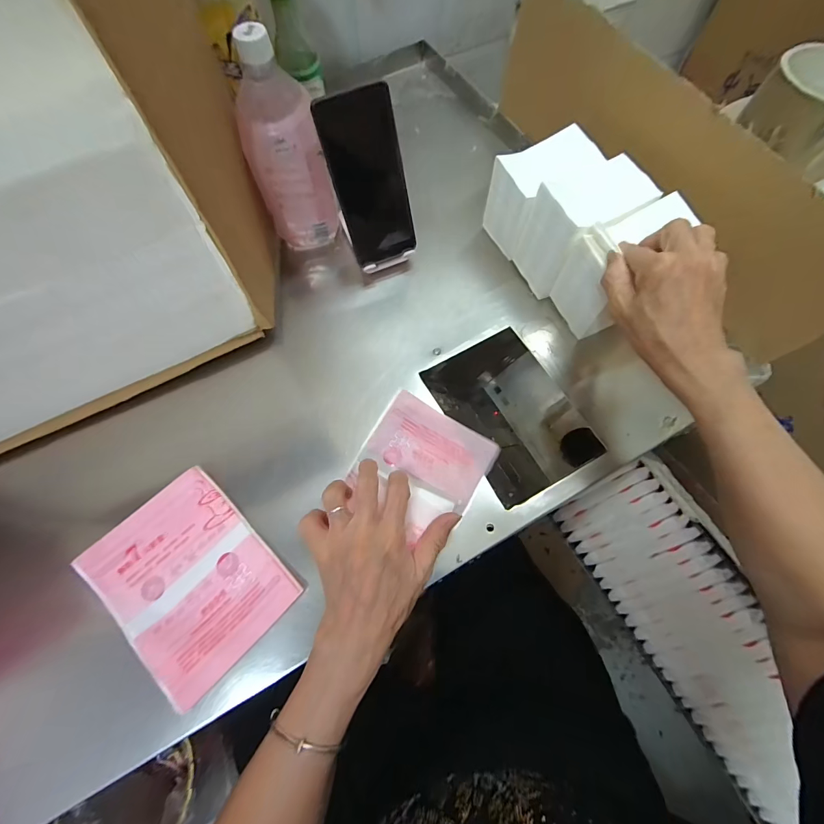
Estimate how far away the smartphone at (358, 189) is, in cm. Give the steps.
Edges: (347, 91), (396, 263)
Physical span across the view ≈ 19.4 cm
Span in the image = sqrt((396 - 347)^2 + (263 - 91)^2) = 179 px
Focal length ≈ 370 px
Distance = focal length * physical span / span in the image = 370 * 19.4 / 179 = 40.1 cm
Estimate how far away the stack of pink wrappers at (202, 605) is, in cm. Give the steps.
Edges: (131, 514), (244, 655)
Physical span across the view ≈ 16.0 cm
Span in the image = sqrt((244 - 131)^2 + (655 - 514)^2) = 181 px
Distance = focal length * physical span / span in the image = 370 * 16.0 / 181 = 32.7 cm
